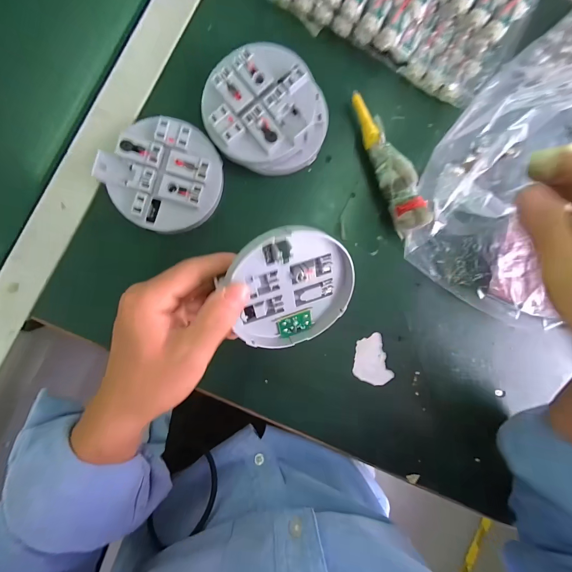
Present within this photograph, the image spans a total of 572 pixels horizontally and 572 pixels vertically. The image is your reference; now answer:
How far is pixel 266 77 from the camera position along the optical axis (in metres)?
0.259

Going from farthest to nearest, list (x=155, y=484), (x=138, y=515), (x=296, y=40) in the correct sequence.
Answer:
(x=296, y=40) → (x=155, y=484) → (x=138, y=515)

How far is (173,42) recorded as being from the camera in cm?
28.5

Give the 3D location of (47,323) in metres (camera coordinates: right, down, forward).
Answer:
(-0.236, 0.037, 0.286)

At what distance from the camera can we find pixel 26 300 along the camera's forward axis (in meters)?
0.267

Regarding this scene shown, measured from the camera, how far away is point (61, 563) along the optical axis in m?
0.216

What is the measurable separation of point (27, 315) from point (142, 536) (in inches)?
9.88

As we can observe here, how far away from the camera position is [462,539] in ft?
1.165

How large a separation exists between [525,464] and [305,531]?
0.697ft

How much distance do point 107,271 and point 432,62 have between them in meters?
0.418

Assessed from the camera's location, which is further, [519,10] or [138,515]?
[519,10]

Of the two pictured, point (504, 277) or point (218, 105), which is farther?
point (504, 277)

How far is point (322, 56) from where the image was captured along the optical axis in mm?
305

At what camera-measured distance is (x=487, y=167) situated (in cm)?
29.5

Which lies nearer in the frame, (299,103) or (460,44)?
(299,103)

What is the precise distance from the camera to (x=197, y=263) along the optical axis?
21.2 centimetres

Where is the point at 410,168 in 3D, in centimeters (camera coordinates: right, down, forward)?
(12.0, -11.3, 28.0)

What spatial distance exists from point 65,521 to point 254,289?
21.1 cm

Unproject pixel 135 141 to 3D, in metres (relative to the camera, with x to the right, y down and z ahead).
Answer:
(-0.136, -0.130, 0.261)

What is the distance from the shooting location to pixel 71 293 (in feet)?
0.979

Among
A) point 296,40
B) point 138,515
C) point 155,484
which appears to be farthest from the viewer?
point 296,40

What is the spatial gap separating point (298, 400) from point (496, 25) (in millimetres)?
470

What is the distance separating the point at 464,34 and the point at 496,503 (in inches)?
19.18
